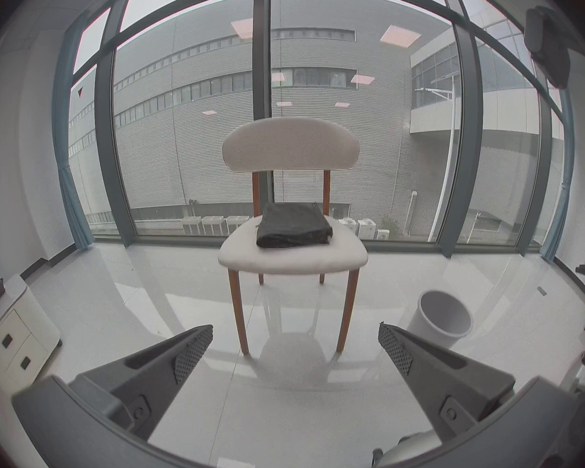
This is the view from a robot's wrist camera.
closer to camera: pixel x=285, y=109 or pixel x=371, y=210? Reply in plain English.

Pixel x=285, y=109, by the look of it.

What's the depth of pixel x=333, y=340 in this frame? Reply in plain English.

Around 0.613 meters.

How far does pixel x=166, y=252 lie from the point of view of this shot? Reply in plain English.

Estimated at 1.139 meters.

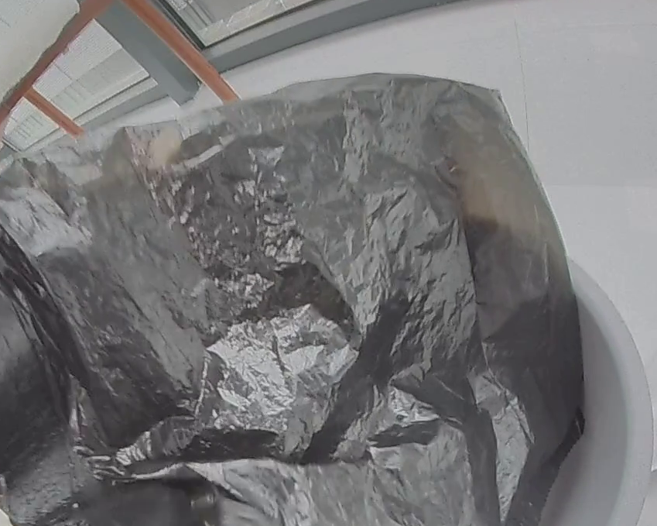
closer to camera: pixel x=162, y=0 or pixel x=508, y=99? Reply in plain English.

Pixel x=508, y=99, by the look of it.

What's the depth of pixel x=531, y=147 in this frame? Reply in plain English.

Around 0.498 meters.

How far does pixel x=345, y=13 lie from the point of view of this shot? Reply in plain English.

Estimated at 0.777 meters.

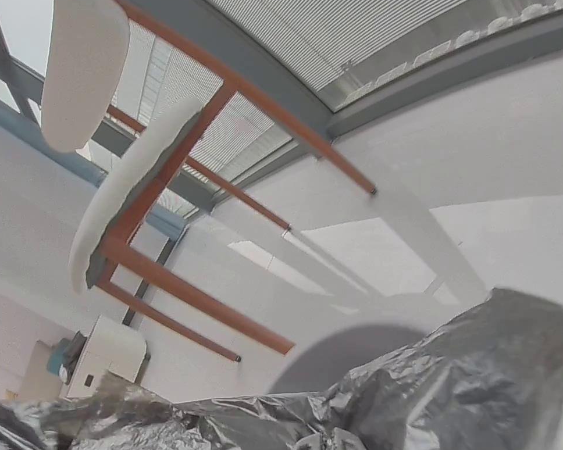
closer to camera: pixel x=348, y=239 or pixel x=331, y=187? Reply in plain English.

Pixel x=348, y=239, by the look of it.

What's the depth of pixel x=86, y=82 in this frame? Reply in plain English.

Around 0.563 meters.

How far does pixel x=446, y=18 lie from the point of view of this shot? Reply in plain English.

Estimated at 0.580 meters.

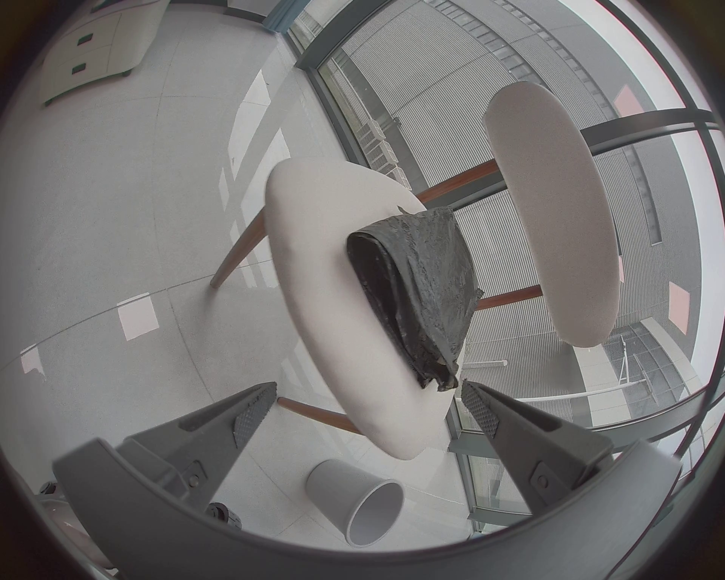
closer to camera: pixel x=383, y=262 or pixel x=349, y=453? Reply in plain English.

Pixel x=383, y=262, by the look of it.

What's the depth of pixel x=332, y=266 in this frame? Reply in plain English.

Around 0.151 meters.

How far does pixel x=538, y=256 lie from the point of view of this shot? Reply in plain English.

Estimated at 0.269 meters.

